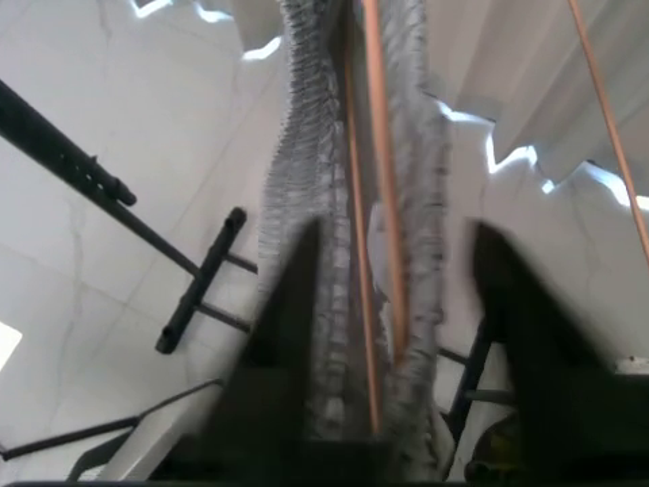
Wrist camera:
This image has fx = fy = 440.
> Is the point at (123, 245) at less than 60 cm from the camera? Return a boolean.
false
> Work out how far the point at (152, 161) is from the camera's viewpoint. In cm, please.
That's 130 cm.
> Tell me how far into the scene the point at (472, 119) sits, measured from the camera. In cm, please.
Its depth is about 130 cm.
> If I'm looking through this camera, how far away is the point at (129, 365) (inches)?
Looks like 44 in.
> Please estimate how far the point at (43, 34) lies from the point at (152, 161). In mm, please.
About 574 mm.
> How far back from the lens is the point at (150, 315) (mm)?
Maybe 1164 mm.
